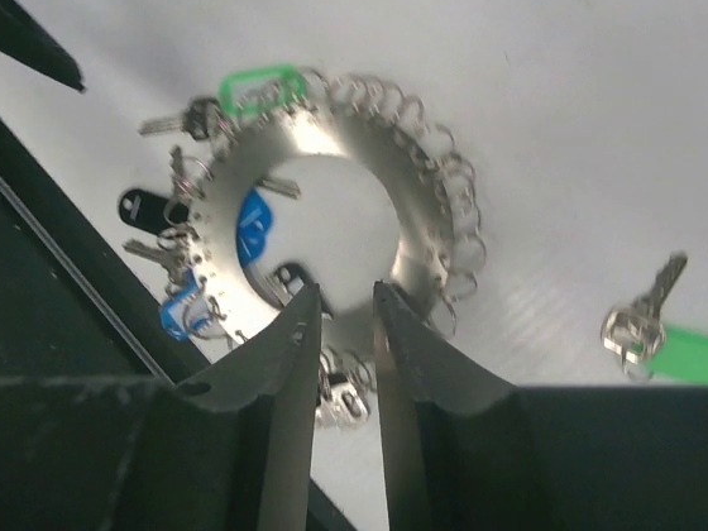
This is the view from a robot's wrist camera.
For it to be horizontally centred in the picture, the silver key at pixel 634,334 would have to travel to the left.
The green key at pixel 690,357 is, relative to the gripper in this image, on the right.
